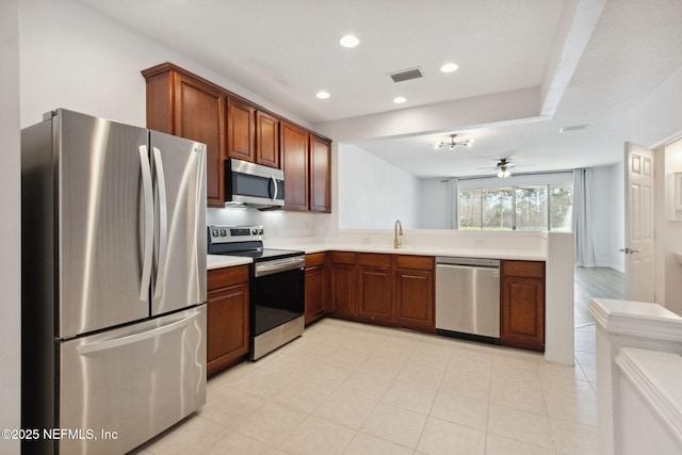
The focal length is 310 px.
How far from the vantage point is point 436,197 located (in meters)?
10.0

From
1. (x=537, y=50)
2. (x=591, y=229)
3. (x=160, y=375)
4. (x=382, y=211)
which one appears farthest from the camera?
(x=591, y=229)

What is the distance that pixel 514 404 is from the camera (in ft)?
6.83

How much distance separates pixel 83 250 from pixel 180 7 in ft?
5.78

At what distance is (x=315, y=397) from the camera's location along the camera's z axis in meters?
2.16

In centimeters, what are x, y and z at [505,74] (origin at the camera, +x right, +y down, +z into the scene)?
(160, -149, 302)

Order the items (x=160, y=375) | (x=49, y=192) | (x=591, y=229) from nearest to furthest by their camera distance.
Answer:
(x=49, y=192) < (x=160, y=375) < (x=591, y=229)

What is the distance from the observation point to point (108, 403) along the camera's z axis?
1.50 m

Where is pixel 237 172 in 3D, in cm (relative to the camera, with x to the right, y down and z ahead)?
(-96, -51, 287)

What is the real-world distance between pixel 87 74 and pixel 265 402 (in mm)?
2552

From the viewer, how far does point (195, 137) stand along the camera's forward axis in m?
2.56

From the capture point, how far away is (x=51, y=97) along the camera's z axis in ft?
6.50

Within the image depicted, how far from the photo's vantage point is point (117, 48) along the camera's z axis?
230cm

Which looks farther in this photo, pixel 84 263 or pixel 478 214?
pixel 478 214

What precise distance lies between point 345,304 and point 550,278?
84.1 inches

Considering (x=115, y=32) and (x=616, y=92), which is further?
(x=616, y=92)

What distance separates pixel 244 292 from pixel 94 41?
2.10m

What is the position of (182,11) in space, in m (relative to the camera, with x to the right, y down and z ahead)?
(-1.10, -1.50, 2.17)

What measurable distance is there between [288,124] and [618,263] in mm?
8485

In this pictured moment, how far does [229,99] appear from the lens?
2.86 meters

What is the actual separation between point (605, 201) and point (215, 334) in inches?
380

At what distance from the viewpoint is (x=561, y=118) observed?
371cm

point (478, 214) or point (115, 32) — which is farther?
point (478, 214)
